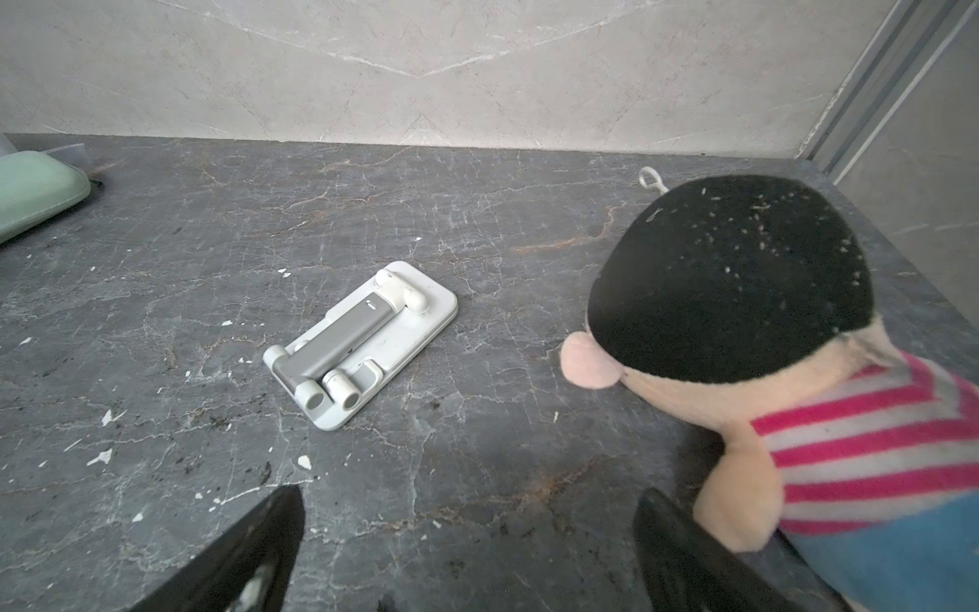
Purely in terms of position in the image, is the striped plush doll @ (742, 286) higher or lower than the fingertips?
Higher.
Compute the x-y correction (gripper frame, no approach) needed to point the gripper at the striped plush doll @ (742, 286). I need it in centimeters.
Right by 10.5 cm, up by 3.6 cm.
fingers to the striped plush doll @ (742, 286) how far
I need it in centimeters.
12.4 cm.
